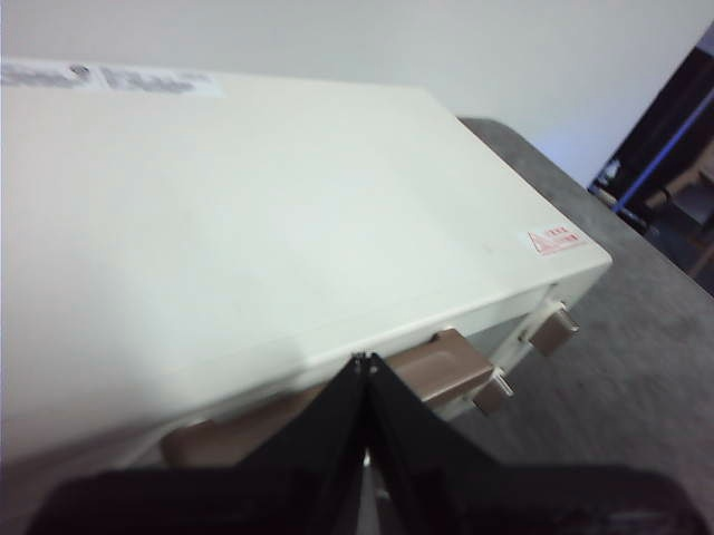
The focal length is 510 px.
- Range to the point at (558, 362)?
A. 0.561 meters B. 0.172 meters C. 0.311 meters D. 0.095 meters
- A.
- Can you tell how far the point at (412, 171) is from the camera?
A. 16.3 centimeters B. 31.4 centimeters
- B.
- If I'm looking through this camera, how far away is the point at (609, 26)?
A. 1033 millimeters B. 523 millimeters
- A.
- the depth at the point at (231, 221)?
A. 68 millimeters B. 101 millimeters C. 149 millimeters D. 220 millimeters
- D.
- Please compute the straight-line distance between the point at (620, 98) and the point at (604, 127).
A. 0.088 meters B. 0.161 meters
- A.
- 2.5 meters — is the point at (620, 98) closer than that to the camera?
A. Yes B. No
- A.
